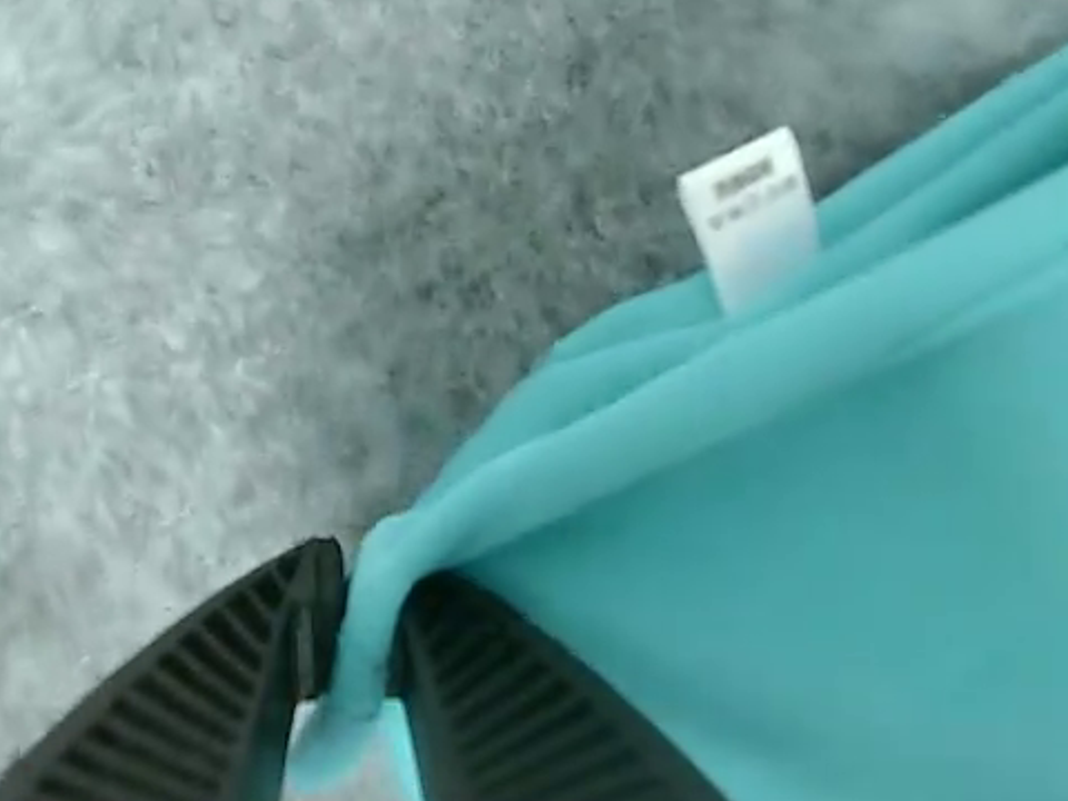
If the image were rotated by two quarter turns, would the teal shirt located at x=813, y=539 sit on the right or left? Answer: left
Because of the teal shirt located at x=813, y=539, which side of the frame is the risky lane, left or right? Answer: right
